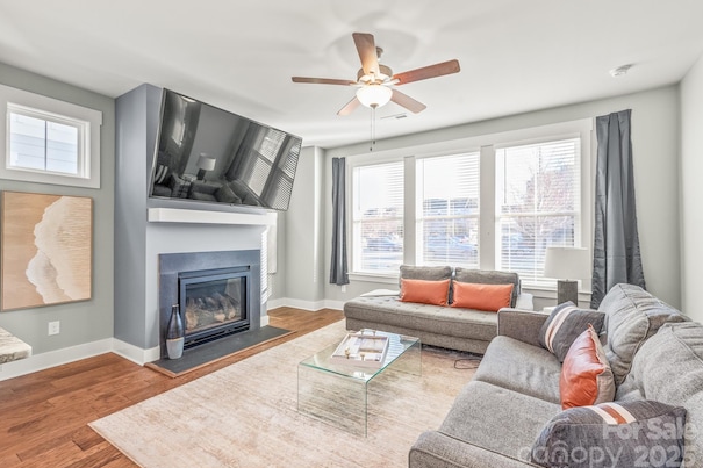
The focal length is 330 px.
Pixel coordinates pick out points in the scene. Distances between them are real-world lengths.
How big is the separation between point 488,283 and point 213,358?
9.36 feet

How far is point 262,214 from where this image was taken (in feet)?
13.8

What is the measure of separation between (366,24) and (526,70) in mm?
1522

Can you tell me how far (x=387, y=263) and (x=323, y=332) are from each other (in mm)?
1448

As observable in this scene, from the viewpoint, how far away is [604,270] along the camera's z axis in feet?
10.9

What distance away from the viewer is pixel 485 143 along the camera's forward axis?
4047 millimetres

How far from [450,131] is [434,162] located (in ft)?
1.39

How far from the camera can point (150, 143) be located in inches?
120

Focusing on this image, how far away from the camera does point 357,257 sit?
511 cm

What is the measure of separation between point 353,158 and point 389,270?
1759 mm

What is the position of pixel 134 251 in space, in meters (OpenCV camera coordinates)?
(-2.06, 0.17, 3.14)

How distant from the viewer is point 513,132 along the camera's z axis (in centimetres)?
388

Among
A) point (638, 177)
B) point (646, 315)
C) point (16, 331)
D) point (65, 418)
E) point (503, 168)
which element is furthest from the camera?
point (503, 168)

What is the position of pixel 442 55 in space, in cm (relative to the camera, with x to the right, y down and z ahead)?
(70, -139, 260)

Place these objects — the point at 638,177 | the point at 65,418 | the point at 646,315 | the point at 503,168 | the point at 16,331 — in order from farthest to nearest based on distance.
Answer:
the point at 503,168 → the point at 638,177 → the point at 16,331 → the point at 65,418 → the point at 646,315

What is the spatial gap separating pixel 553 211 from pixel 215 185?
3621 millimetres

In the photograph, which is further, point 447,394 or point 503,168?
point 503,168

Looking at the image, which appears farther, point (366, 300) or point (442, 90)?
point (366, 300)

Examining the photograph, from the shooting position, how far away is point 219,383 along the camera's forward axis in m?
2.61

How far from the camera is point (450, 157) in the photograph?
4.33 m

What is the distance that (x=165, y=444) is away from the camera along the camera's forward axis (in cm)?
186

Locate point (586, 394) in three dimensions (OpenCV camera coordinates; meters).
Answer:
(0.95, 0.65, 1.33)

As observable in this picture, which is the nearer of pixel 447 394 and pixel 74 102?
pixel 447 394
